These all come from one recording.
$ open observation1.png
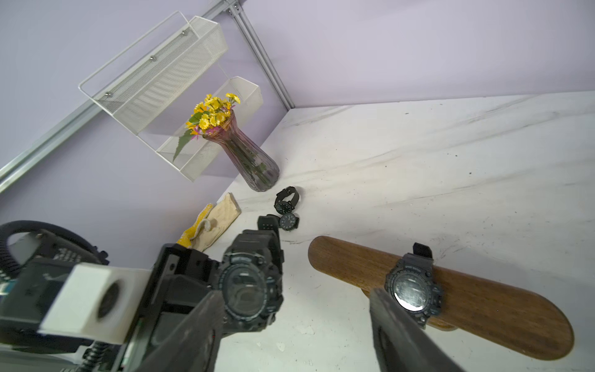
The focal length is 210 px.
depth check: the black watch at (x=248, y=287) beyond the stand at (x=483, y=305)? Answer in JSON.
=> {"value": false}
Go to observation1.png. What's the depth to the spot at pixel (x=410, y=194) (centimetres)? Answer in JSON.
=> {"value_cm": 38.6}
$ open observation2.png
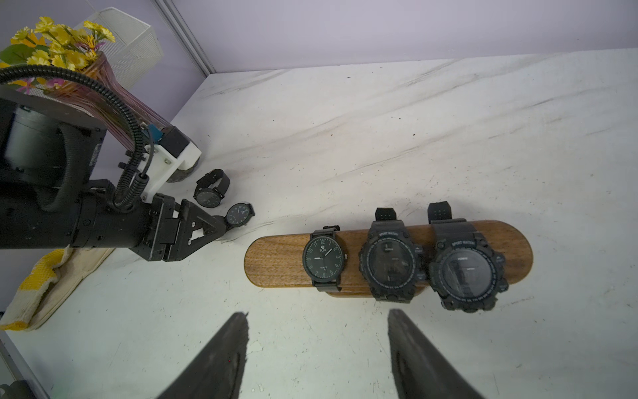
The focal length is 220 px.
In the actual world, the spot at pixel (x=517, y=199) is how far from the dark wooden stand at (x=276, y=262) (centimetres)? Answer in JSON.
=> {"value_cm": 29.6}
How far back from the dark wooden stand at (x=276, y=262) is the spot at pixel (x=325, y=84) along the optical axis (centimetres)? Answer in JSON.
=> {"value_cm": 27.4}
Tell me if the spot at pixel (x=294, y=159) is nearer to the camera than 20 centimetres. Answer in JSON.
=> {"value": false}
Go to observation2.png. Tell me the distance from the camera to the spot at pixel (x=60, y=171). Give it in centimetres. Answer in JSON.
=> {"value_cm": 18.0}
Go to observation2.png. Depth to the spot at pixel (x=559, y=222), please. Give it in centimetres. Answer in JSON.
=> {"value_cm": 24.8}
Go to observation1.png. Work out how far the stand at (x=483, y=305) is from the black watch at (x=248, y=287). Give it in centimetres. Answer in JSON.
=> {"value_cm": 21.6}
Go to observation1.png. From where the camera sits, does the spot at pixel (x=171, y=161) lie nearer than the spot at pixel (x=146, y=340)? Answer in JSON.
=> {"value": false}
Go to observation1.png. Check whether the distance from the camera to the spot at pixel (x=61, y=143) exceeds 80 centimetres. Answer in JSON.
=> {"value": false}
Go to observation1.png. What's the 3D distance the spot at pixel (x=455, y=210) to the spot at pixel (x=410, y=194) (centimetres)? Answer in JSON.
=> {"value_cm": 7.1}
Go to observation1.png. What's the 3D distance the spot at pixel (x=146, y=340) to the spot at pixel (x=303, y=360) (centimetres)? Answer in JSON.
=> {"value_cm": 24.6}
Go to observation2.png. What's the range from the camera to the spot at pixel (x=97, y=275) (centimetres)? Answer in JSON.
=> {"value_cm": 40.8}
